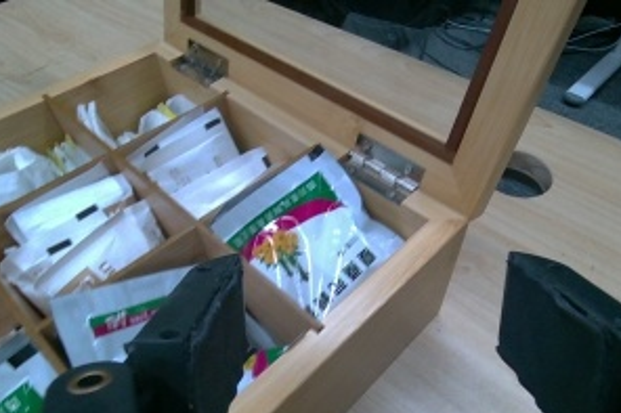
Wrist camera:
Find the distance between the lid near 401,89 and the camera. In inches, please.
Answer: Depth: 15.1 inches.
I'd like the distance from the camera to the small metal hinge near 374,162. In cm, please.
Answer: Roughly 21.3 centimeters from the viewpoint.
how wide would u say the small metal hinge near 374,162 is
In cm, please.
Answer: 1.8 centimeters or so.
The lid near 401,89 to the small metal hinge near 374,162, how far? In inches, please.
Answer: Just about 7.8 inches.
